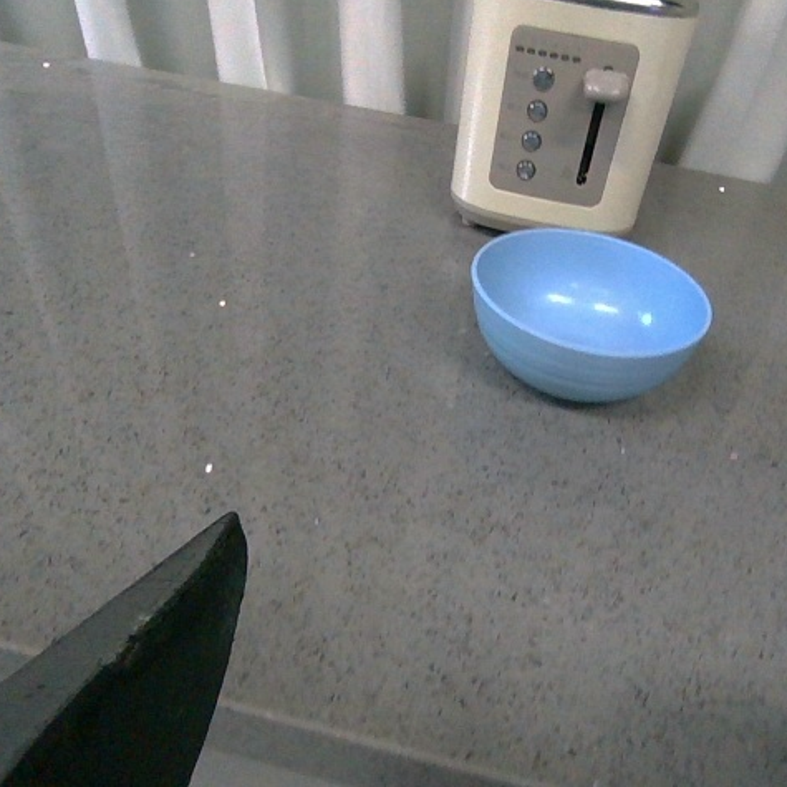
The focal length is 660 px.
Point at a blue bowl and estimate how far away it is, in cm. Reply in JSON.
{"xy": [589, 315], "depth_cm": 42.5}
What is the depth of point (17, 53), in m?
0.81
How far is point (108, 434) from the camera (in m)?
0.32
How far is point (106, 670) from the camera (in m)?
0.07
